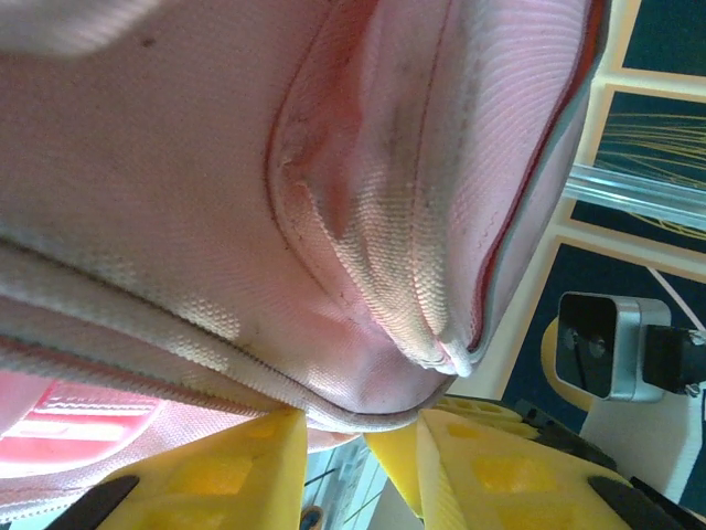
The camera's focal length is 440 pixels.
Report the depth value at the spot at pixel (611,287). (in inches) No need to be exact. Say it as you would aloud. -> twenty-seven inches
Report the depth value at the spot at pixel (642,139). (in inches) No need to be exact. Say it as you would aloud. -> twenty-two inches
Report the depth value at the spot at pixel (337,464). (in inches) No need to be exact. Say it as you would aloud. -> seventeen inches
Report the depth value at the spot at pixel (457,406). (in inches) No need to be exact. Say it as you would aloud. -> eight inches
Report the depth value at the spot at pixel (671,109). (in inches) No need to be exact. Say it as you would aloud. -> nineteen inches
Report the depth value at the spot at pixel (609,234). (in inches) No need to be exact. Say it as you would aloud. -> twenty-seven inches
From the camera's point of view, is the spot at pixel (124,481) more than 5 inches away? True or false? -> false
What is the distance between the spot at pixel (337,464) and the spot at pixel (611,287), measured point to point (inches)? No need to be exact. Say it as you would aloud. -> twenty inches
